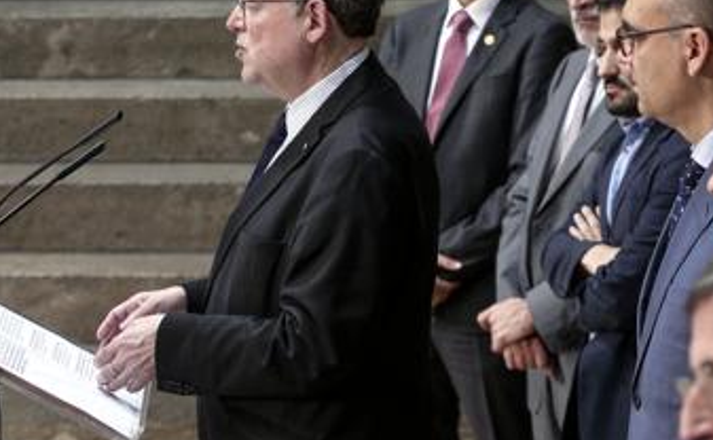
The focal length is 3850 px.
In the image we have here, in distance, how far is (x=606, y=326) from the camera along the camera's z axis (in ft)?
25.0

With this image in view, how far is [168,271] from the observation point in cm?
1141

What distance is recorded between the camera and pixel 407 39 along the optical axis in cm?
975

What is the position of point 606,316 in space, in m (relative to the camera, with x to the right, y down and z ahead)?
(0.49, 0.19, 7.59)

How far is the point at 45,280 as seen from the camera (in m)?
11.4

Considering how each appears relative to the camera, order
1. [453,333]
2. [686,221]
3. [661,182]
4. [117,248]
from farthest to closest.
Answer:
[117,248] > [453,333] > [661,182] > [686,221]

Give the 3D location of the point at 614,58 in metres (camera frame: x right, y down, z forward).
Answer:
(0.51, -0.32, 7.55)

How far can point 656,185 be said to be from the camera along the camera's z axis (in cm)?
761

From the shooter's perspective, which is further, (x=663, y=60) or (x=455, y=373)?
(x=455, y=373)

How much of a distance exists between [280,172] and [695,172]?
2.73ft

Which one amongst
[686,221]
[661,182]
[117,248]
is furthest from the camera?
[117,248]

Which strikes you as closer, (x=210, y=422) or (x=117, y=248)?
(x=210, y=422)

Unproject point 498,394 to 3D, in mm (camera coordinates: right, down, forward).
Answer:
(340, 419, 9236)

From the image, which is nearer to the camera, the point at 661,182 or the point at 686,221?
the point at 686,221

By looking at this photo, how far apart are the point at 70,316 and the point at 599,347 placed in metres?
3.95

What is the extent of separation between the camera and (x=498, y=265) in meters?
8.90

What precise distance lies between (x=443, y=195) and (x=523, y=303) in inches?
35.1

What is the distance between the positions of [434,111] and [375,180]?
2.78 metres

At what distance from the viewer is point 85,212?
1182cm

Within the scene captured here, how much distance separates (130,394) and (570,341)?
154 centimetres

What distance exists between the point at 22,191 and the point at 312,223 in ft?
17.1

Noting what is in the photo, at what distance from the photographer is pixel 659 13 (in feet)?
20.6

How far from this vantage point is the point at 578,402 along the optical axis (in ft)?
25.8
